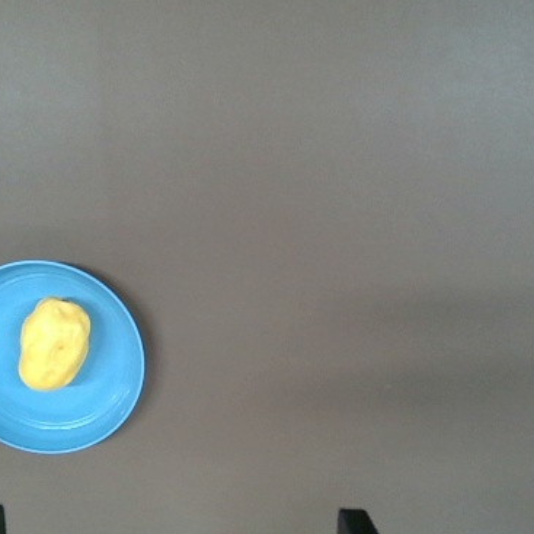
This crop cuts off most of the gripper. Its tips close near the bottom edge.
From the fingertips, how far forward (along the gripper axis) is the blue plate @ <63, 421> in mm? 406 millimetres
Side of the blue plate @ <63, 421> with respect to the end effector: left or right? Left
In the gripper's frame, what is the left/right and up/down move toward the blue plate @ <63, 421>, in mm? Left by 141 millimetres, down by 97 millimetres
